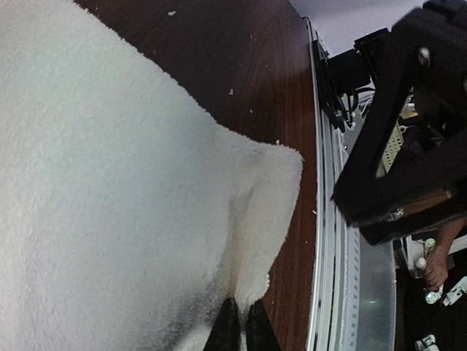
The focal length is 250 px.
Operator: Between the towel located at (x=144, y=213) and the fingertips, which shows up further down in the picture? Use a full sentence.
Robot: In the picture, the fingertips appear further down.
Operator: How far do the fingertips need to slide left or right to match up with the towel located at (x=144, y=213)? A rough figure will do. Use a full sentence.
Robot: The arm's lateral step to align the jaws with the towel located at (x=144, y=213) is 3 centimetres left.
